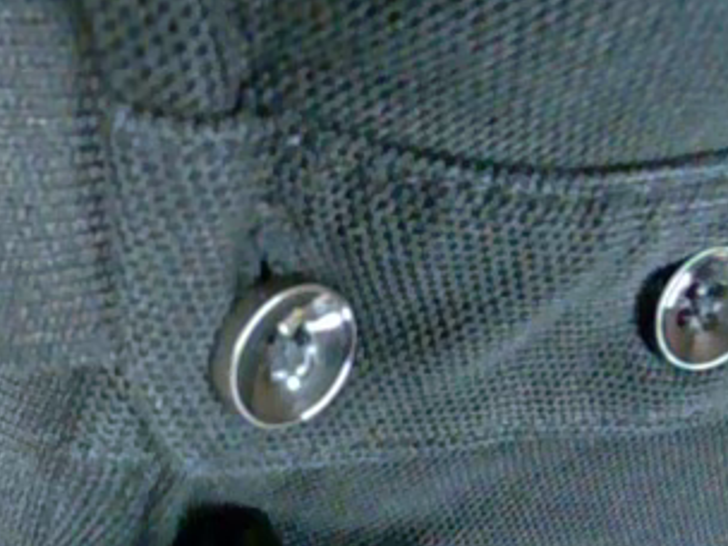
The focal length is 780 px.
point (434, 41) depth (from camera): 2.5 inches.
point (460, 149) camera distance: 2.7 inches.
3D dist point (269, 537) to point (305, 94): 1.9 inches.
point (551, 542) camera distance: 4.2 inches.
Euclidean distance point (551, 542) to point (434, 41): 2.8 inches.
camera-to-point (580, 470) distance: 4.2 inches.
